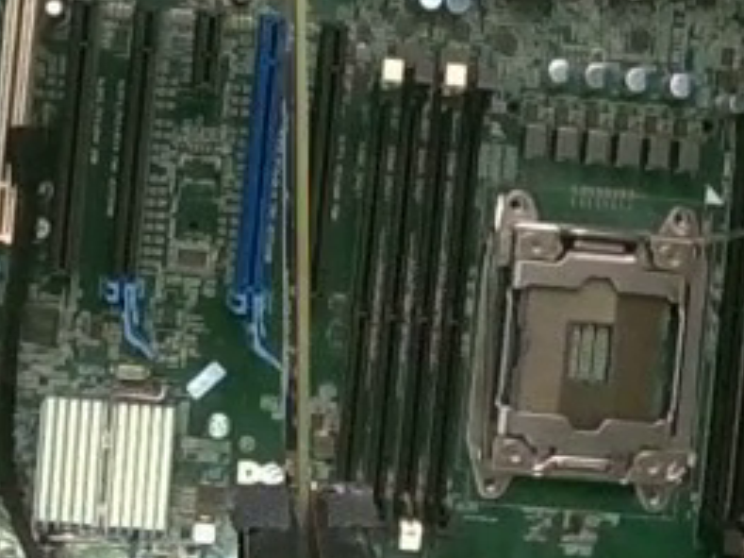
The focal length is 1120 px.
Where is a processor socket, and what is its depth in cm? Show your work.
Location: (586, 312)
Edge pixels: (579, 477), (595, 231)
Apparent span = √((595 − 579)² + (477 − 231)²) = 247 px
True span ≈ 8.2 cm
Depth = focal length × true span ÷ apparent span = 1120 × 8.2 ÷ 247 = 37.2 cm
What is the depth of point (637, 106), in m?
0.375
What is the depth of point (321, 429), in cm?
37.2
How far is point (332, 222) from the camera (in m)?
0.372
